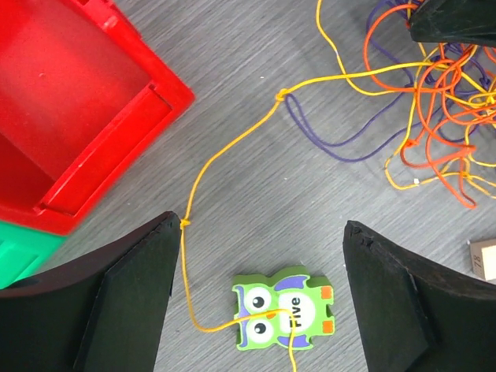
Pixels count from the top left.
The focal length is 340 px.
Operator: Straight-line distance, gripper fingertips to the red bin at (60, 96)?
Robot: 17.7 centimeters
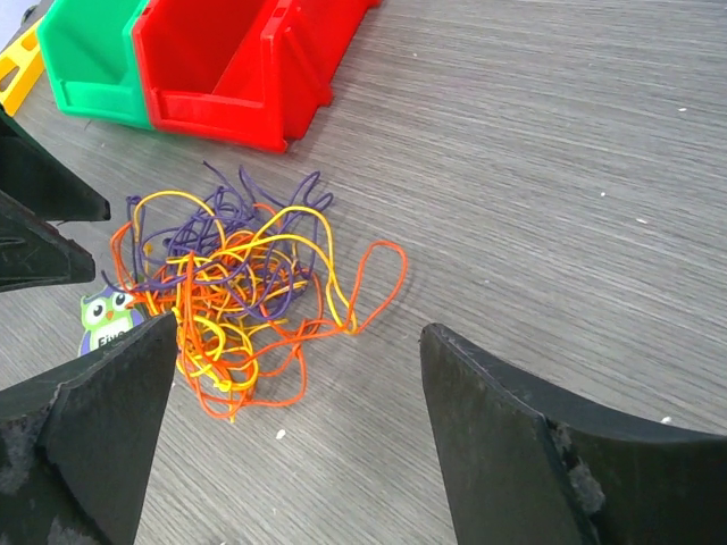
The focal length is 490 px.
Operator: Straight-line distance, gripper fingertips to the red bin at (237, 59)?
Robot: 31.1 centimeters
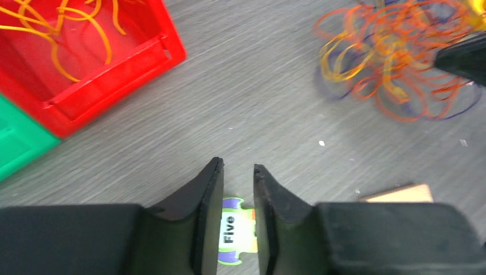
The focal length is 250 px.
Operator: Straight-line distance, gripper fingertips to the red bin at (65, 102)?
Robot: 13.4 centimeters
